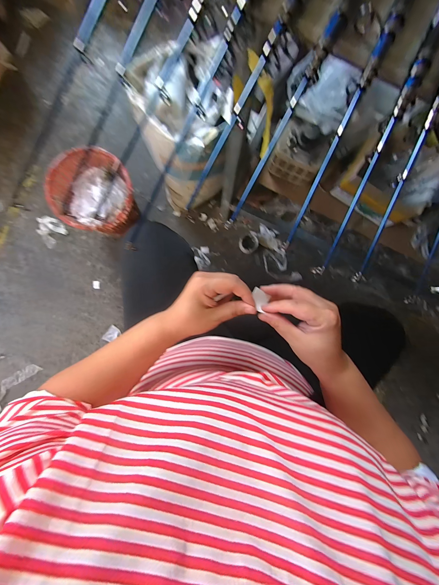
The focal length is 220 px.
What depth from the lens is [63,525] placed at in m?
0.130

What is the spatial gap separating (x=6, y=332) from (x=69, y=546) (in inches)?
47.41

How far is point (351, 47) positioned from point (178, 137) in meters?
0.488

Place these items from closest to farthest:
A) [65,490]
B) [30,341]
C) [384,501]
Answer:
1. [65,490]
2. [384,501]
3. [30,341]

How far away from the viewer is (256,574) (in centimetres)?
13.4

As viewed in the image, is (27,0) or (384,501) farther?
(27,0)

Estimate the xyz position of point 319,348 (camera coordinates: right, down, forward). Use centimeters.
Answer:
(11.4, 6.4, 25.3)

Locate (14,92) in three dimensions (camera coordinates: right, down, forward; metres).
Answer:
(-0.936, -0.917, 1.016)

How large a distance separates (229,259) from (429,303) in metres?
0.962

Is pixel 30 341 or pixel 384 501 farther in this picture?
pixel 30 341

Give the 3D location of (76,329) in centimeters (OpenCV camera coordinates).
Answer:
(-65.0, 16.9, 100.6)

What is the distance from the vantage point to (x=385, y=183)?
2.727ft

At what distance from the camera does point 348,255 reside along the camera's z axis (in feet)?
3.446

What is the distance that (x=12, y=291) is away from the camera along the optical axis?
3.292 feet

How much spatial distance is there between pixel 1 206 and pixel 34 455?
1.295 meters

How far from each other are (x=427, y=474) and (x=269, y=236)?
0.908 metres

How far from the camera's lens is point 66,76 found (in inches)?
40.67

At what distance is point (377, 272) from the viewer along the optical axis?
1.041m

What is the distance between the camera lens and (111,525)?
0.441 ft

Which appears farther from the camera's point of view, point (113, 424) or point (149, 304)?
point (149, 304)

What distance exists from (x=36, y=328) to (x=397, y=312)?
5.464 feet

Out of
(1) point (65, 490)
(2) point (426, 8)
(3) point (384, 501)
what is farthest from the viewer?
(2) point (426, 8)

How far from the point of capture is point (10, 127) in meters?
1.033
